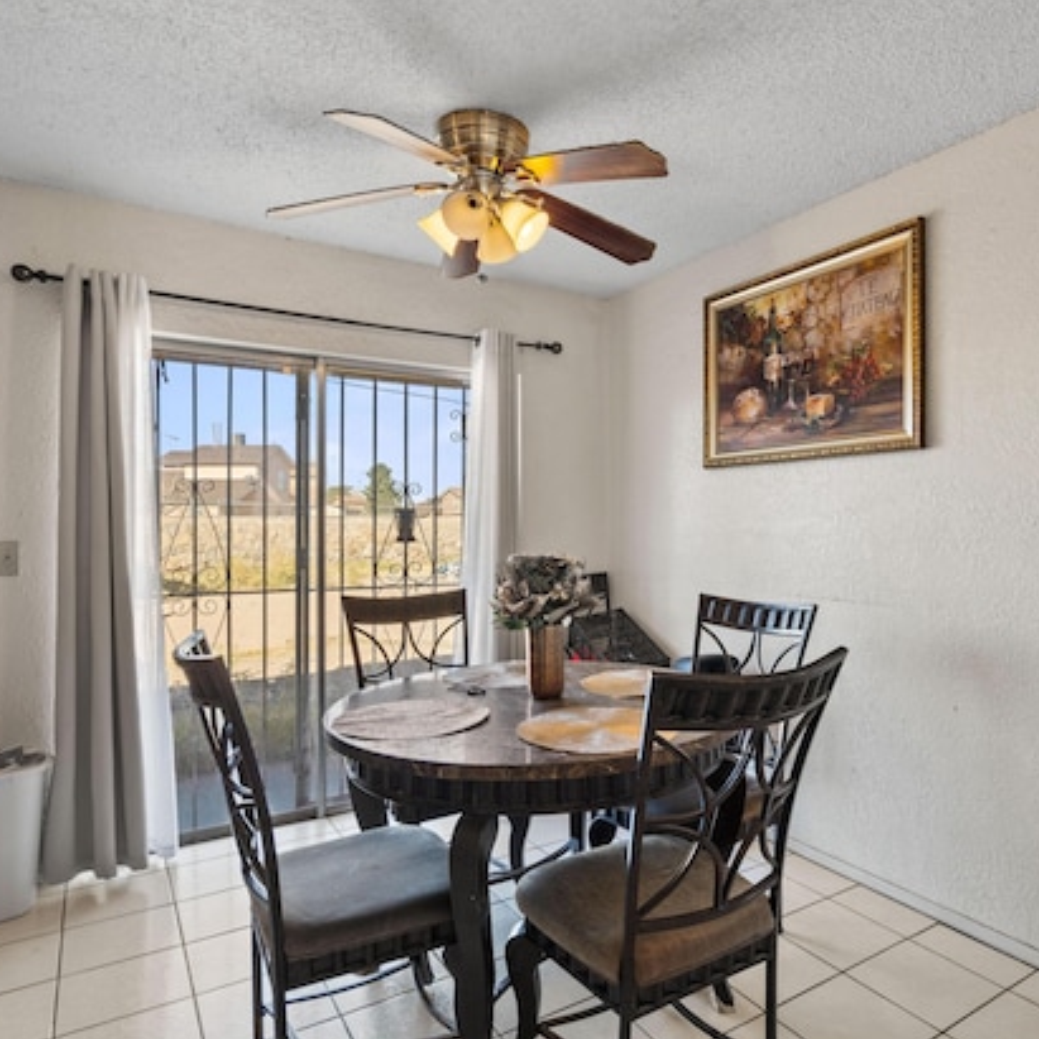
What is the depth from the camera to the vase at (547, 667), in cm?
213.5
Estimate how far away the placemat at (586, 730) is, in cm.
181.2
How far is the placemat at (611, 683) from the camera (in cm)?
231.4
